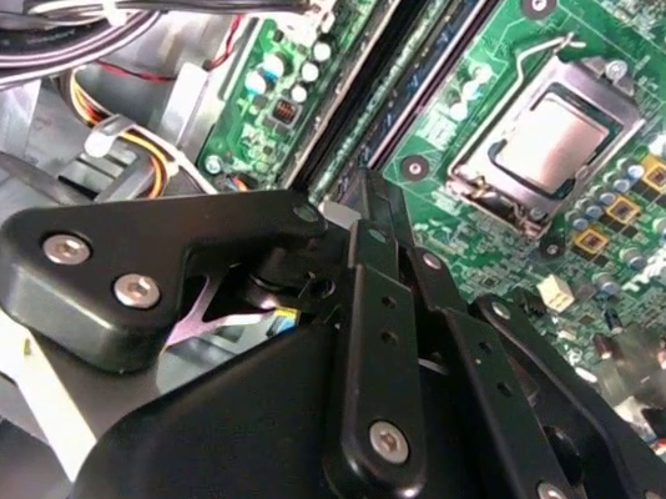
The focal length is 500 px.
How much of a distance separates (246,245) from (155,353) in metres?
0.03

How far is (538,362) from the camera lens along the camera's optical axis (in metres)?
0.11

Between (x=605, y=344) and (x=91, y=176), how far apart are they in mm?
263

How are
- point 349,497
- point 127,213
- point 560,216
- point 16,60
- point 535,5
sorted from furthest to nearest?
point 560,216 → point 535,5 → point 16,60 → point 127,213 → point 349,497

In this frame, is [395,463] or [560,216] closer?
[395,463]

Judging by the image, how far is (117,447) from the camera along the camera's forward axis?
0.06 metres

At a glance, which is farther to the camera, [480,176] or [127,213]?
[480,176]

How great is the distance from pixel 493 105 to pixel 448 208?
0.05 meters

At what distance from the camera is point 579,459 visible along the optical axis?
0.10m

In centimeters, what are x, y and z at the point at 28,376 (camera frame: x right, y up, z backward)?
(-4.6, -1.9, -7.5)

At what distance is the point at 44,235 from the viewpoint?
75 mm

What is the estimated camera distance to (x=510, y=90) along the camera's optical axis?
0.596 feet

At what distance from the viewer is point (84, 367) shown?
0.239ft

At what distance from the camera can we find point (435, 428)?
0.08m

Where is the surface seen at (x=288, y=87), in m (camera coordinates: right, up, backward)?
(-0.017, 0.061, -0.185)

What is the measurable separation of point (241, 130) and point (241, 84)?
2.0cm

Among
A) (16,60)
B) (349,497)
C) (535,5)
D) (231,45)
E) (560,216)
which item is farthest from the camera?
(560,216)

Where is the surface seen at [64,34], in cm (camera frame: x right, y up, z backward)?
(-7.4, 5.9, -13.3)

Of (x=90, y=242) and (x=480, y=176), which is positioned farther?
(x=480, y=176)

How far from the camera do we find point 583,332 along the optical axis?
250 millimetres

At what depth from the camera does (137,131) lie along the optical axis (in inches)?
7.55

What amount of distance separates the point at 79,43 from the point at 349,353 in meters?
0.12

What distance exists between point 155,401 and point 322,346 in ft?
0.10
